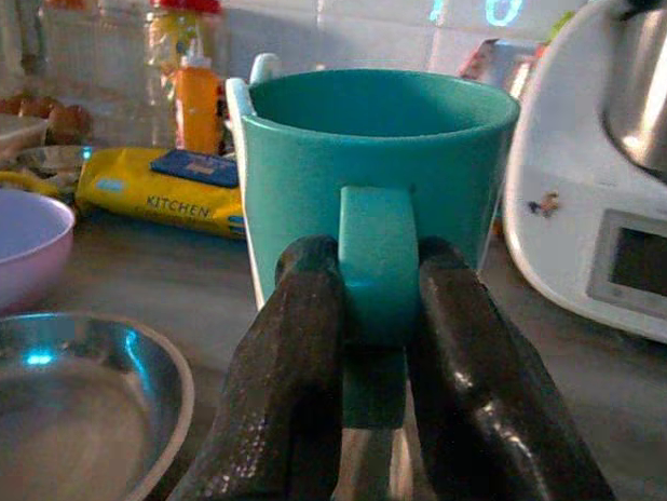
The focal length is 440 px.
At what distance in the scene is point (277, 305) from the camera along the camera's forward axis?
6.9 centimetres

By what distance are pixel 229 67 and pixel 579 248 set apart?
587mm

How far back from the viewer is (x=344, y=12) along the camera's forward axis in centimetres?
62.3

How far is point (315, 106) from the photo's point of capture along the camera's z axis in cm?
16.8

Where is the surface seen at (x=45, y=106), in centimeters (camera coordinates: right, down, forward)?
(-44.2, -22.2, 66.6)

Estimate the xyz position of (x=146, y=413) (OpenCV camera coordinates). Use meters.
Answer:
(-0.089, 0.077, 0.208)

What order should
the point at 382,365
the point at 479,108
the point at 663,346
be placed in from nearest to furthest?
the point at 382,365 → the point at 479,108 → the point at 663,346

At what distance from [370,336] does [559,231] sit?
33.5 centimetres

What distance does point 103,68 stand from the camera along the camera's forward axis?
702 millimetres

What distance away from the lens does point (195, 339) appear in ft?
0.880

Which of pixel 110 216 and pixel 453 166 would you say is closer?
pixel 453 166

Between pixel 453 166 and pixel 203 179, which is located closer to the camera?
pixel 453 166

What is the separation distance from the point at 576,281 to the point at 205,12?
1.959 feet

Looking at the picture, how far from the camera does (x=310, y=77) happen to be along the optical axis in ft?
0.533

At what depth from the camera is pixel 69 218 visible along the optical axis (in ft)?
0.950

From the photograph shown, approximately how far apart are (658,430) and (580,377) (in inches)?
1.88

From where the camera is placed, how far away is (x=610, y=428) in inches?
9.68

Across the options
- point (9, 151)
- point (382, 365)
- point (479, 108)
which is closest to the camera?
point (382, 365)

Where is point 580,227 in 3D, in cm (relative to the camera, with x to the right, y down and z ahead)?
(20.2, -1.9, 35.6)

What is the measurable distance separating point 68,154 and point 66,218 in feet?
1.047

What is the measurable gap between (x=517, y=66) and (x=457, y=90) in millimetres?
484

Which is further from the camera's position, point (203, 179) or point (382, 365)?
point (203, 179)

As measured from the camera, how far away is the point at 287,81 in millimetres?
159
